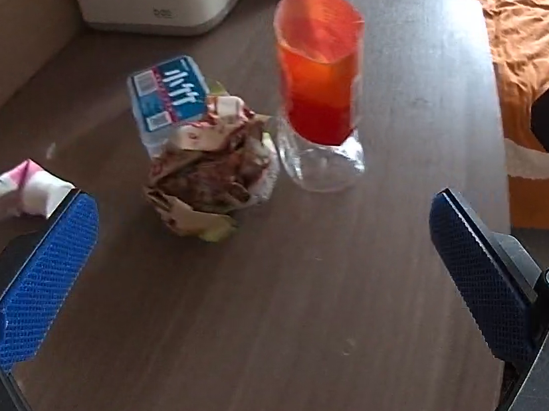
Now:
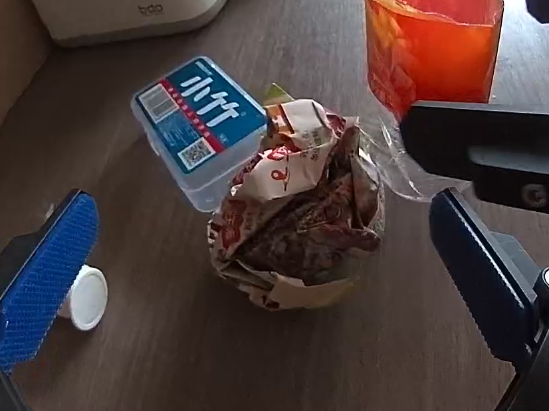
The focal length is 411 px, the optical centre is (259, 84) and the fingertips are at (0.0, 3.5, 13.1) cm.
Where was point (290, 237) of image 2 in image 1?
[189, 176]
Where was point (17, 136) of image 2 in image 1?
[40, 89]
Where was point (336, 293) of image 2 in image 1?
[215, 226]
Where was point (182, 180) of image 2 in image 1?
[145, 137]
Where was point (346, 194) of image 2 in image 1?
[235, 160]
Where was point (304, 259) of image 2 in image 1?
[196, 194]
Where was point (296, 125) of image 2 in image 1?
[220, 111]
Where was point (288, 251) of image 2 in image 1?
[188, 187]
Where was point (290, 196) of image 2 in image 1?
[198, 152]
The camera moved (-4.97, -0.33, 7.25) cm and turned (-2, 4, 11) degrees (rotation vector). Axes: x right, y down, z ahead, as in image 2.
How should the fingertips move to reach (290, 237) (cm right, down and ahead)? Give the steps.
In image 1: (189, 176)
Lens distortion: small
Without the rotation = (189, 176) rotated by (2, -4, -11) degrees = (178, 177)
Shift in x = 178 - 290 = -112 px
Pixels from centre = 178 - 259 = -81 px
Depth = (focal length * move right - pixels from centre * move ahead) / shift = (411 * (-4.97) - (-81) * 7.25) / (-112) = (-2042.67 - (-587.25)) / (-112) = -1455.42 / (-112) = 13.0 cm
Right of the camera ≈ 1.0 cm
Down from the camera ≈ 5.1 cm
From the fingertips = (right, down, depth) - fingertips = (1.0, 5.1, 13.0) - (0.0, 3.5, 13.1) = (1.0, 1.6, -0.1) cm
Between the fingers? maybe
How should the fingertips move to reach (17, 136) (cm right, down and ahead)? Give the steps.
In image 1: (40, 89)
Lens distortion: significant, but it mostly cancels in the depth
Without the rotation = (40, 89) rotated by (2, -4, -11) degrees = (6, 121)
Shift in y = 121 - 136 = -15 px
Pixels from centre = 121 - 84 = 37 px
Depth = (focal length * move down - pixels from centre * move ahead) / shift = (411 * (-0.33) - 37 * 7.25) / (-15) = (-135.63 - 268.25) / (-15) = -403.88 / (-15) = 26.9 cm
Right of the camera ≈ -18.3 cm
Down from the camera ≈ 3.9 cm
From the fingertips = (right, down, depth) - fingertips = (-18.3, 3.9, 26.9) - (0.0, 3.5, 13.1) = (-18.3, 0.4, 13.8) cm
Between the fingers? no
